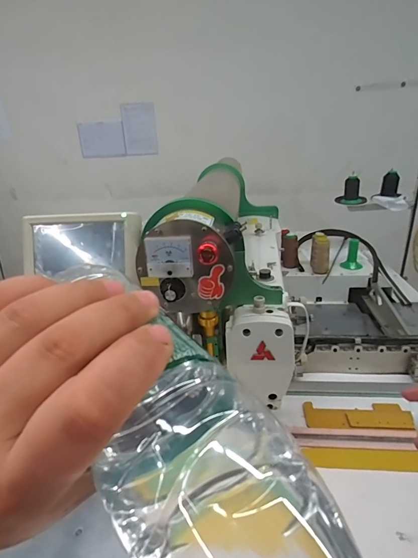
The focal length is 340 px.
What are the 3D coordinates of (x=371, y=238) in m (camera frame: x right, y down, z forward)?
(0.641, -0.161, 1.335)

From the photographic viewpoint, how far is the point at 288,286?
1099mm

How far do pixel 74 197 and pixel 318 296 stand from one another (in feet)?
6.321

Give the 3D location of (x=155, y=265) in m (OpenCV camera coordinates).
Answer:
(-0.075, -0.019, 0.472)

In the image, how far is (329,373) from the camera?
76.5 cm

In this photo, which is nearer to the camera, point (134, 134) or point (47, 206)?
point (134, 134)

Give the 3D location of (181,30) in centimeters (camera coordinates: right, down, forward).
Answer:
(-15.3, -138.9, 189.7)

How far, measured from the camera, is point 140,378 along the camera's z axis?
0.112m

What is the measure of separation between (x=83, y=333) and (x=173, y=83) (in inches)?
88.69

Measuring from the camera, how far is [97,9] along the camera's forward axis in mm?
1851

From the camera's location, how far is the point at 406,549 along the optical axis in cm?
45.1

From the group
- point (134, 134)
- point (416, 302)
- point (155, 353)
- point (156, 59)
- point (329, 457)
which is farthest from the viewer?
point (134, 134)

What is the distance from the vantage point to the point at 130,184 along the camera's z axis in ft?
7.628

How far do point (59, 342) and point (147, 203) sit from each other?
2.366 metres

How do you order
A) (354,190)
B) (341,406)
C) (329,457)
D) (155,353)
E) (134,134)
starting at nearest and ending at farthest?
(155,353) → (329,457) → (341,406) → (354,190) → (134,134)

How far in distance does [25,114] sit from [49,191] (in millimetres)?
482

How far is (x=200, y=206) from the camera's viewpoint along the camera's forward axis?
0.511 m

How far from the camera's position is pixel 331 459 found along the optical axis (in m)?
0.610

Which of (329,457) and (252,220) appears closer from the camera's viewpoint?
(329,457)

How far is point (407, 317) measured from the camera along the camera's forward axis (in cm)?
98.7

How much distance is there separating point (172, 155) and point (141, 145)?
0.203 metres

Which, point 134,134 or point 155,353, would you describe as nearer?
point 155,353

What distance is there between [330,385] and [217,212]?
0.473 metres
